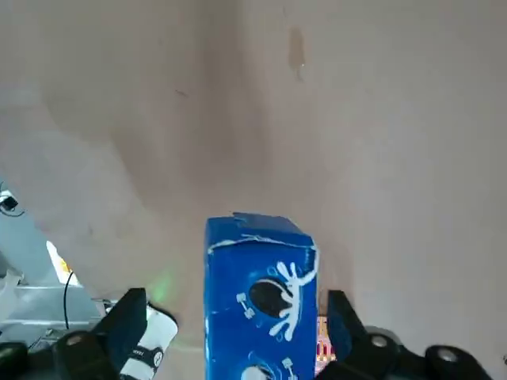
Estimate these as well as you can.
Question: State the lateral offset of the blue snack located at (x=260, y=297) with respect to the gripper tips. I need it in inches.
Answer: That's 0.4 in to the right.

